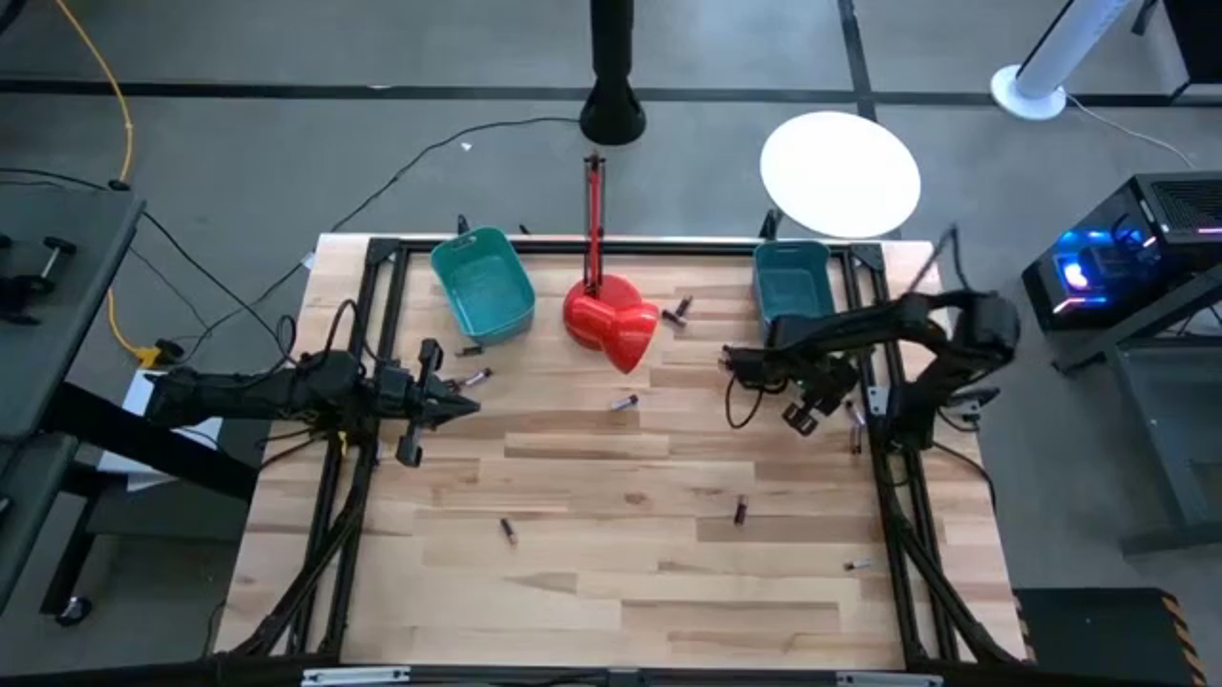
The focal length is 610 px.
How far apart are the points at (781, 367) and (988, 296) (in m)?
0.26
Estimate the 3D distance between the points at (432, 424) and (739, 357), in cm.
47.0
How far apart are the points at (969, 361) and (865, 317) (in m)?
0.12
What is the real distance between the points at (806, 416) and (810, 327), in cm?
21.4
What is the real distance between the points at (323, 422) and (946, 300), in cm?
86.3
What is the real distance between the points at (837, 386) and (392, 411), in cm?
66.2
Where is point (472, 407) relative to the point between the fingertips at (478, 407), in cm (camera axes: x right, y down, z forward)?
-0.7, -0.1, -0.6
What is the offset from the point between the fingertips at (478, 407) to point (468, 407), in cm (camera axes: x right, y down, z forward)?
-1.2, -0.1, -0.7
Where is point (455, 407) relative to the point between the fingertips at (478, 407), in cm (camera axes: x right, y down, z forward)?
-3.0, -0.1, -1.0
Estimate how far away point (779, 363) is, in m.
0.84
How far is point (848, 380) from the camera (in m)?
0.97
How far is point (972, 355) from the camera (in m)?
0.68
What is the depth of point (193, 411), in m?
0.92
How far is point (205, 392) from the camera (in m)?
0.87
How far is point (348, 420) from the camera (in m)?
0.92
